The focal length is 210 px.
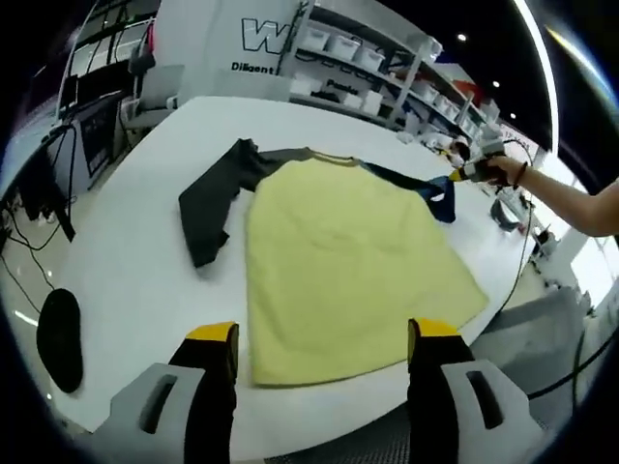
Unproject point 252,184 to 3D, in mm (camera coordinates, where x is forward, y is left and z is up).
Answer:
(290, 90, 70)

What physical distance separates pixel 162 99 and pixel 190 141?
183.5cm

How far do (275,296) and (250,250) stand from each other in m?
0.058

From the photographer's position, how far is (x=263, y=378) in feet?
0.406

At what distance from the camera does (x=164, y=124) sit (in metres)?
0.417

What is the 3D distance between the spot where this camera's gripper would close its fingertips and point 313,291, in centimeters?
7.2

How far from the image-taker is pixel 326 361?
5.82 inches

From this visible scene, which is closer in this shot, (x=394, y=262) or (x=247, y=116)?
(x=394, y=262)

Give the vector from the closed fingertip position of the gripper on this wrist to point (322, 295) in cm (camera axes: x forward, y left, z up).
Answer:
(7.1, -1.1, -1.2)

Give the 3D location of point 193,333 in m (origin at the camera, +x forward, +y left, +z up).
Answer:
(0.081, 0.061, -0.051)

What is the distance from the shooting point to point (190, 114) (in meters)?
0.507

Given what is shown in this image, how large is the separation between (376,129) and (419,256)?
3.393 ft

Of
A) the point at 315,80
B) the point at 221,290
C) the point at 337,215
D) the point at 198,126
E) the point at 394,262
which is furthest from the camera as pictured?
the point at 315,80

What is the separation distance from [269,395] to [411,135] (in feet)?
4.710

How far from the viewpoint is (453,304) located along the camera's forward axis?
9.05 inches

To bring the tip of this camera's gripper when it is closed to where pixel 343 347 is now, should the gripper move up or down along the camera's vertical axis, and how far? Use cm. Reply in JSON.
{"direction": "down", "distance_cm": 5.3}

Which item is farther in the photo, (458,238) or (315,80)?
(315,80)

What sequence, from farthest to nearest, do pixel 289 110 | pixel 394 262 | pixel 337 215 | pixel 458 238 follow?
1. pixel 289 110
2. pixel 458 238
3. pixel 337 215
4. pixel 394 262

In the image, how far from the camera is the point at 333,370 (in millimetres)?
143

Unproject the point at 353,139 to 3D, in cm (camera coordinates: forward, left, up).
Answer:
(67.2, -14.1, 32.8)

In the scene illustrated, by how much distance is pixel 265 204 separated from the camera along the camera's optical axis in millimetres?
264

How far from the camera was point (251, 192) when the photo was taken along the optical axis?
0.934 feet

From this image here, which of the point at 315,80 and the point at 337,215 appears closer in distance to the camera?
the point at 337,215

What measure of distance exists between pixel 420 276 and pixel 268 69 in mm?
2741

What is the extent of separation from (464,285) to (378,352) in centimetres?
21.6

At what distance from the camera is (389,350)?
6.57 inches

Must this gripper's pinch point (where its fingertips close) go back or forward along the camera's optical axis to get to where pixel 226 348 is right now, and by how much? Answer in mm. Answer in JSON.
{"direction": "back", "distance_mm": 50}
